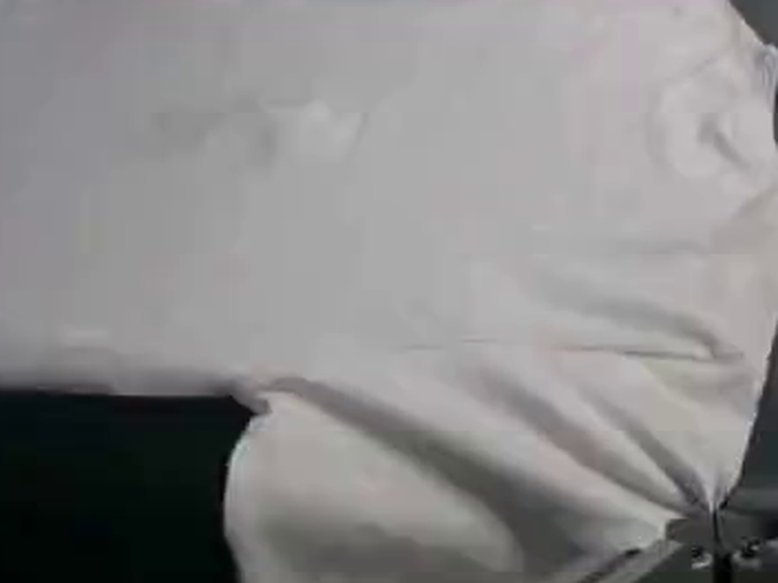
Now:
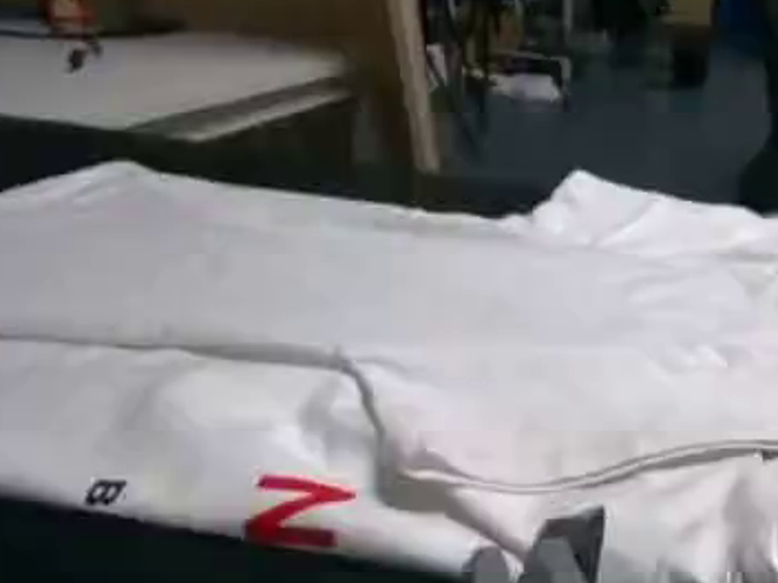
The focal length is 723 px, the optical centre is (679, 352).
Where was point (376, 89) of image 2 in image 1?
out of view
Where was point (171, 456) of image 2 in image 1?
[291, 169]
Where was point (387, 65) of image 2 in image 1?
out of view
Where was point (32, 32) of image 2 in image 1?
out of view
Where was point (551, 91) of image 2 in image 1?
out of view
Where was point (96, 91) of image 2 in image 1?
out of view
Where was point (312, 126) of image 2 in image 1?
out of view
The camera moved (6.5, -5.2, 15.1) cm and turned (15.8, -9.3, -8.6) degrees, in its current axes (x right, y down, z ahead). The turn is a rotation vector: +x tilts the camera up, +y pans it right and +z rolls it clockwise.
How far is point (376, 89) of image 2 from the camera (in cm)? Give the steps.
In image 1: out of view, so can't triangulate
Depth: about 123.0 cm
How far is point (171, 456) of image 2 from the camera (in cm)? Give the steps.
In image 1: (291, 169)
Lens distortion: too large to triangulate
Depth: about 28.0 cm
